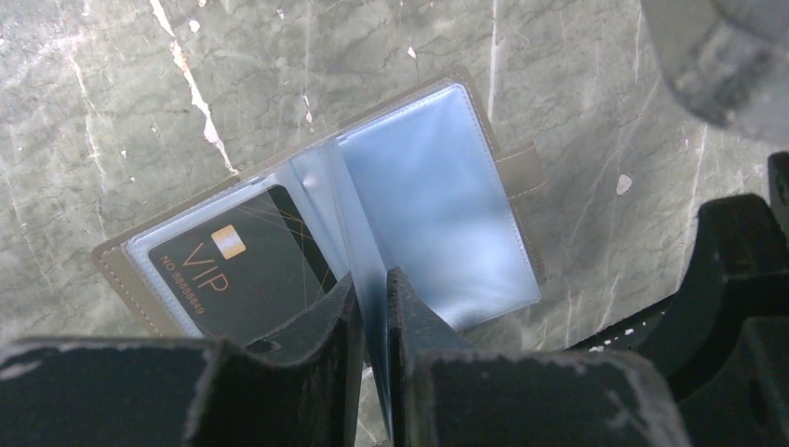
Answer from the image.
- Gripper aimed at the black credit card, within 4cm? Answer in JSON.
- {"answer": false}
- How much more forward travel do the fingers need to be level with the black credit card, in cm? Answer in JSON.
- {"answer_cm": 0.7}
